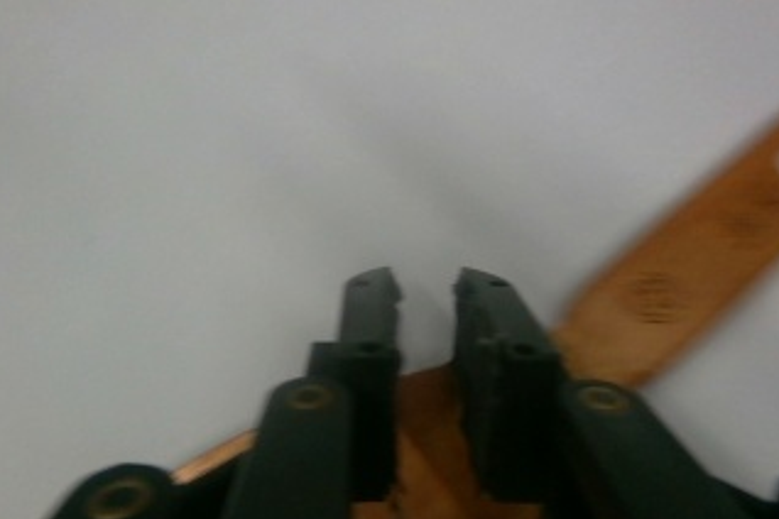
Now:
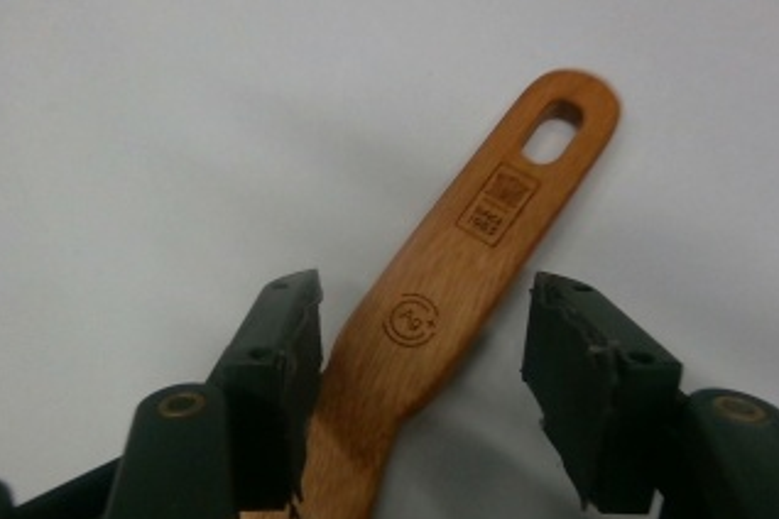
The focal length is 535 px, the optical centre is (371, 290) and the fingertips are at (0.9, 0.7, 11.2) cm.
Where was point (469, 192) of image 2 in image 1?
[727, 193]
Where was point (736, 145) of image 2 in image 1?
out of view
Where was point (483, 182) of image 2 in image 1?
[743, 187]
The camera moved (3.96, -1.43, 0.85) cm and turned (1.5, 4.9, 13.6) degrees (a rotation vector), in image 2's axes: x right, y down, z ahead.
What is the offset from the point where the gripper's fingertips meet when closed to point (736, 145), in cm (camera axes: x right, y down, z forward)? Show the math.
In image 1: out of view, so can't triangulate
Depth by eye ≈ 12.9 cm
Right of the camera = (x − centre x) × depth ÷ focal length = (736 − 371) × 12.9 ÷ 535 = 8.8 cm
Down from the camera = (y − centre y) × depth ÷ focal length = (145 − 290) × 12.9 ÷ 535 = -3.5 cm
From the fingertips = (right, down, depth) − fingertips = (8.8, -3.5, 12.9) − (0.9, 0.7, 11.2) = (7.9, -4.2, 1.7) cm
Between the fingers? no
